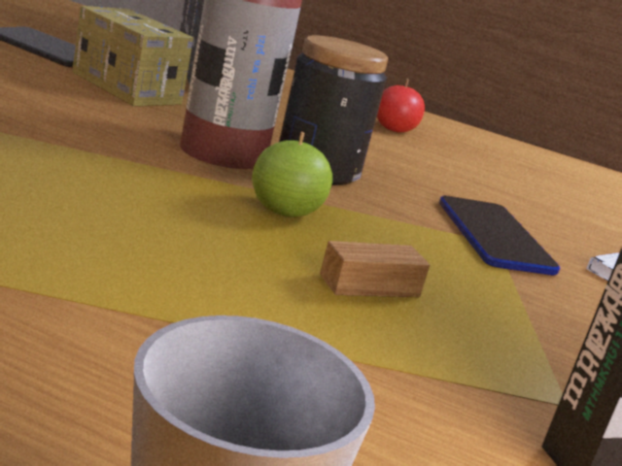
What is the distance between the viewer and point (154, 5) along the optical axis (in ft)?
14.744

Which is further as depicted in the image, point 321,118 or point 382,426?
point 321,118

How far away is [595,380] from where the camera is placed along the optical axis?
0.443 m

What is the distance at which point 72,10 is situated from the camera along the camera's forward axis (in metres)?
1.312

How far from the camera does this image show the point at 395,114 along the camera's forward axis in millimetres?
1034

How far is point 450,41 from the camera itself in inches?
180.64

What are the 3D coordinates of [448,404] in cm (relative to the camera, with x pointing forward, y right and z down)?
(50.1, 8.2, 10.2)

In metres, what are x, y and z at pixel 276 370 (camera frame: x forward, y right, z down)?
(0.318, -0.013, 0.052)

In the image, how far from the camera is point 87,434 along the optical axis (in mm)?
404

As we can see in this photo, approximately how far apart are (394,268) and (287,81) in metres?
0.642

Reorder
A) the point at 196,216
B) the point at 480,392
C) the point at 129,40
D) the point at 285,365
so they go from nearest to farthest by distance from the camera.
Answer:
the point at 285,365, the point at 480,392, the point at 196,216, the point at 129,40

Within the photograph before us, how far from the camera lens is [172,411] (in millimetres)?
309

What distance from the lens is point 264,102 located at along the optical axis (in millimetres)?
786

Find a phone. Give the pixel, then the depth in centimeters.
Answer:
(40, 44), 103.8 centimeters

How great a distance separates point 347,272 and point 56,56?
57.6 cm

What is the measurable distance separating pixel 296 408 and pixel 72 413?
15.1 cm

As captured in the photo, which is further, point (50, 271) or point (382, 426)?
point (50, 271)

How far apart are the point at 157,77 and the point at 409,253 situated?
423mm

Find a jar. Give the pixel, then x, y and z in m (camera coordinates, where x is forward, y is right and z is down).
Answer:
(335, 102), at (0.781, 0.023, -0.121)
